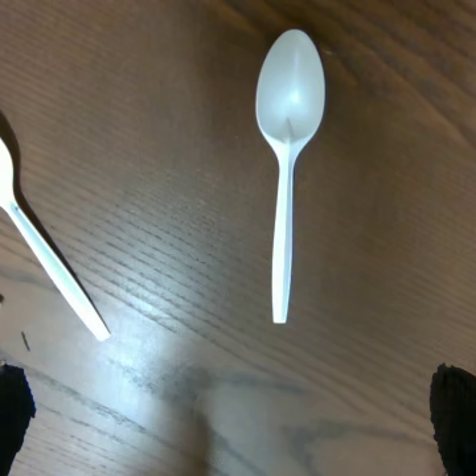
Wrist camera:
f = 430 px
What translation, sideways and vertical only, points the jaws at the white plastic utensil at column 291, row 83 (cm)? right: 3.7 centimetres, up: 4.5 centimetres
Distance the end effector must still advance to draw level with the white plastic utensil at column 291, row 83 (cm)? approximately 17.6 centimetres
